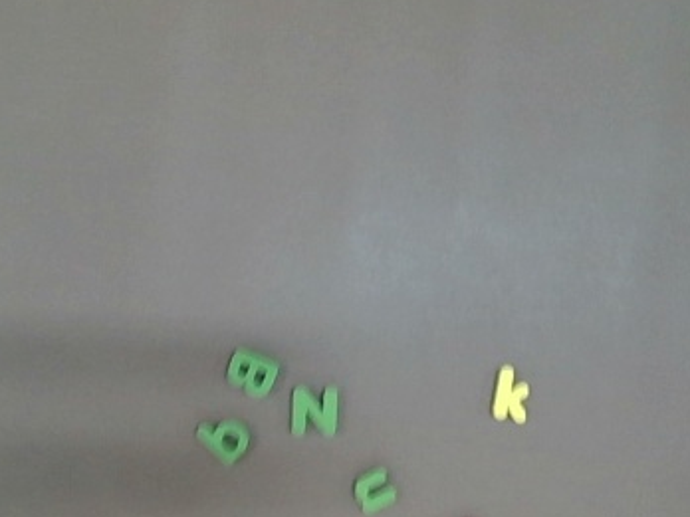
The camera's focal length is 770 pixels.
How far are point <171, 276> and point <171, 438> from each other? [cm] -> approx. 10.9cm
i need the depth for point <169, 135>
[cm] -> approx. 51.1cm
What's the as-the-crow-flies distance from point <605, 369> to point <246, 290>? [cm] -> approx. 24.6cm
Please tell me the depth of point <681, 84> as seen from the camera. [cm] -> approx. 52.6cm
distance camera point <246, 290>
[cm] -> approx. 50.8cm
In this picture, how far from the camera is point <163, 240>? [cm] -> approx. 50.7cm
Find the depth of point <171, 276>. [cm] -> approx. 50.6cm
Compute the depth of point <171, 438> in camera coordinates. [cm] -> approx. 50.1cm
